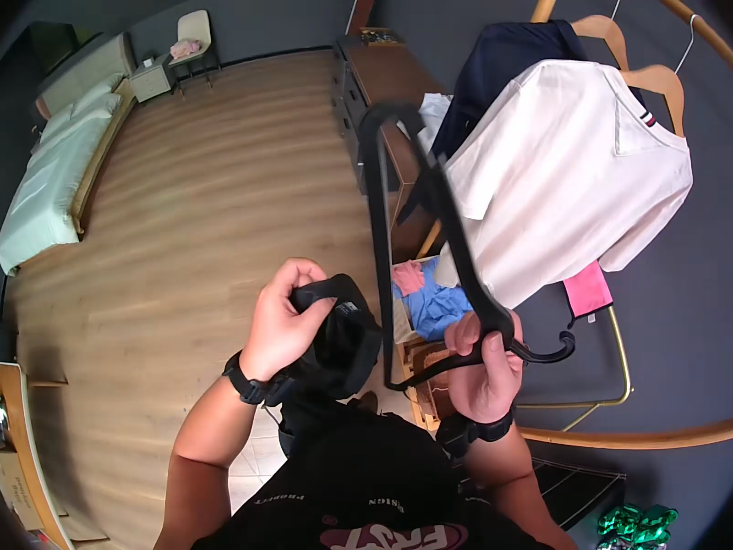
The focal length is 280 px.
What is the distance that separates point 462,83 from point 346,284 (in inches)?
14.92

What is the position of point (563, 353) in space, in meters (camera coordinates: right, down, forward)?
(0.190, 0.077, 0.214)

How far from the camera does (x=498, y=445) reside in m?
0.27

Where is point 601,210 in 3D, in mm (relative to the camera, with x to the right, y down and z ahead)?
(449, -120, 387)

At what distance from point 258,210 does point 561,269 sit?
1330mm

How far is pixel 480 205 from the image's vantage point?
0.47 metres

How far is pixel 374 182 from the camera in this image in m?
1.26

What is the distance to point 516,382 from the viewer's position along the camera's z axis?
236mm

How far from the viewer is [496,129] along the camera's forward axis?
12.83 inches

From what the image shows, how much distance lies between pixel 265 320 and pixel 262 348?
1.21 inches

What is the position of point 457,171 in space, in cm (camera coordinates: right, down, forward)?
(15.0, -17.0, 42.3)

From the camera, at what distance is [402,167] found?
88.0 centimetres

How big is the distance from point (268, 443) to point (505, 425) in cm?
123.4

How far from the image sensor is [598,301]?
1.779ft

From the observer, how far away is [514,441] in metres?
0.28

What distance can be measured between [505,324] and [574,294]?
615mm

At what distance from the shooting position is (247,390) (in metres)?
0.27
